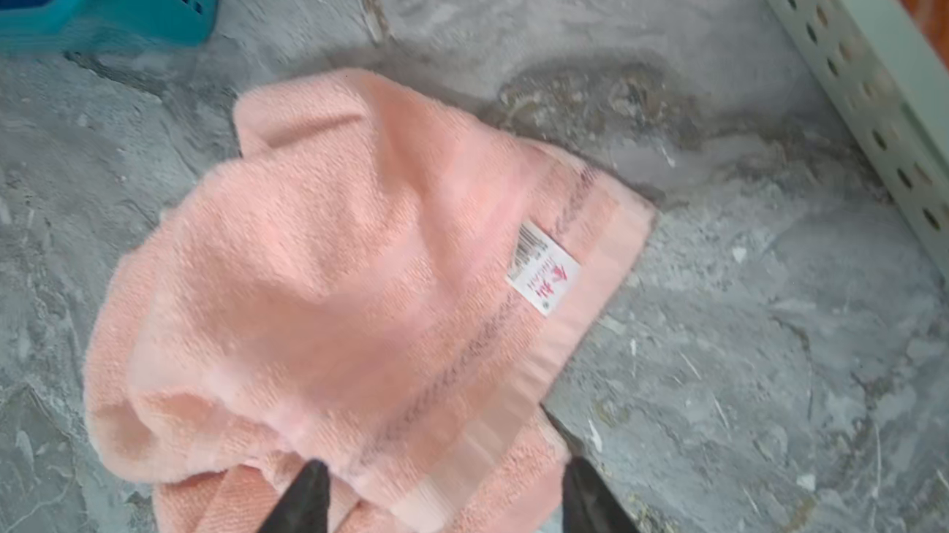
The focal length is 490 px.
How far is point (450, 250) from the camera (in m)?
0.25
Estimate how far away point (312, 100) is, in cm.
23.5
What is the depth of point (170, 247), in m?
0.22
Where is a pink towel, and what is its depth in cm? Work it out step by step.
Location: (354, 293)
Edge pixels: (119, 266), (540, 407)
Size in the image = √((540 − 119)² + (407 − 266)²) = 444 px
Actual size ≈ 22.1 cm
Distance = focal length × actual size / size in the image = 490 × 22.1 / 444 = 24.4 cm
